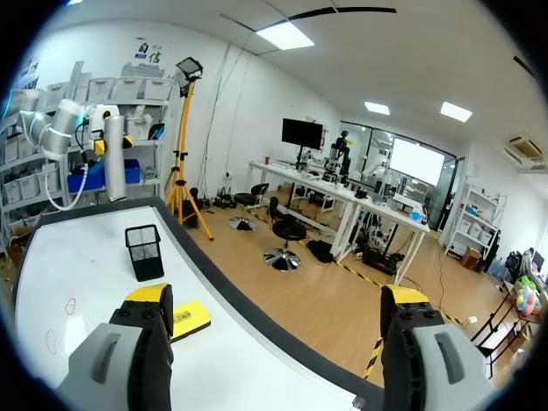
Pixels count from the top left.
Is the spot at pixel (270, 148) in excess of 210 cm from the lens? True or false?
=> True
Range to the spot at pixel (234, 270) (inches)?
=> Approx. 60.1 in
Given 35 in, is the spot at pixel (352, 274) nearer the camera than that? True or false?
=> False
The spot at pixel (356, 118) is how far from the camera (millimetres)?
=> Approx. 5012 mm
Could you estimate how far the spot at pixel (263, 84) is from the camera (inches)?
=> Approx. 112.6 in
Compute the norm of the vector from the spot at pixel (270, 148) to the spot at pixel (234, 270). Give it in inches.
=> Approx. 105.2 in
